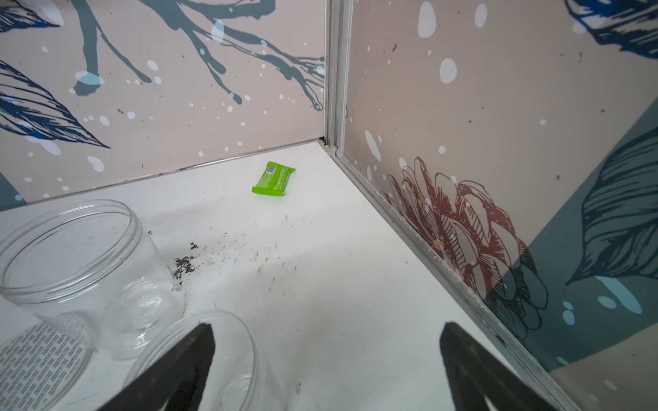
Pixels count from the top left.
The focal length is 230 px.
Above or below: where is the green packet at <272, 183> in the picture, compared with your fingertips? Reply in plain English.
The green packet at <272, 183> appears above the fingertips in the picture.

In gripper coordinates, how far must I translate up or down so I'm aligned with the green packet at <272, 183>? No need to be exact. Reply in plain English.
It's 6 cm down.

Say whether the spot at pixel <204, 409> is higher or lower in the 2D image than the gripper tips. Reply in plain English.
In the 2D image, the spot at pixel <204, 409> appears lower than the gripper tips.

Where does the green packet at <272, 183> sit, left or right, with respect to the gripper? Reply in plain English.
Should be left.

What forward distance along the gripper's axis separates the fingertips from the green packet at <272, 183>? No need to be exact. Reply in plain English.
30 cm from the fingertips.

